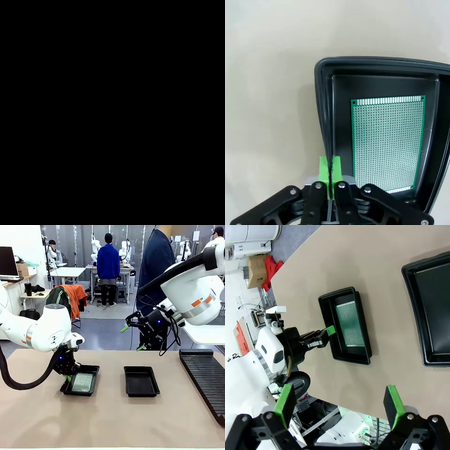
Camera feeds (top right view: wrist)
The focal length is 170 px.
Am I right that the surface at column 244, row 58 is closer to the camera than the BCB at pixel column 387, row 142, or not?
yes
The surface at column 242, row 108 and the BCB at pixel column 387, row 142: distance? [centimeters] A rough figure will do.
16 cm
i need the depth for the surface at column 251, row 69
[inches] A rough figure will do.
6 in
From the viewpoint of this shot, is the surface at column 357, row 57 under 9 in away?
yes
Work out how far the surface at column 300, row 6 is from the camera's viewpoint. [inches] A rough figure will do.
5 in
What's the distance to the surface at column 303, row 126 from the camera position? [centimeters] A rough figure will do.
16 cm
